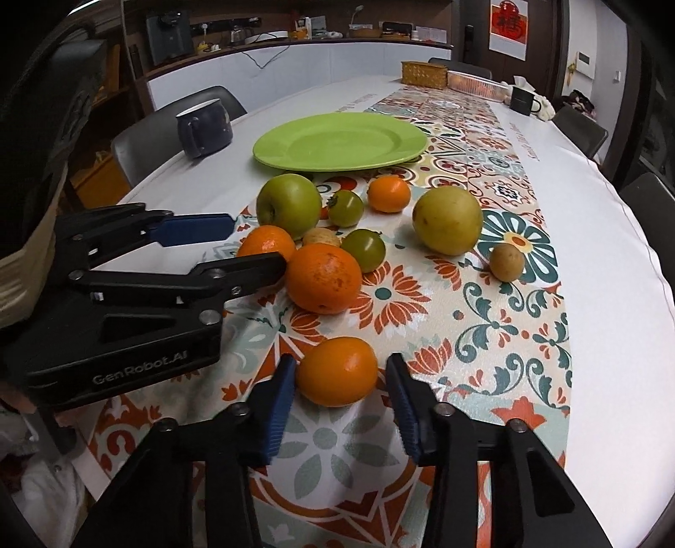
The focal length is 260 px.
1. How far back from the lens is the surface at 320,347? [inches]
About 4.4 inches
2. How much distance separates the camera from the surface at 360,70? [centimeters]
About 147.5 centimeters
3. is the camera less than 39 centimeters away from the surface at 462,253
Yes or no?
Yes
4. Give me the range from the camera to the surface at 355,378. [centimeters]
About 10.5 centimeters
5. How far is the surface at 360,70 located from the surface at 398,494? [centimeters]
About 227.1 centimeters
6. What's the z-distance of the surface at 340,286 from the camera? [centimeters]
About 13.2 centimeters
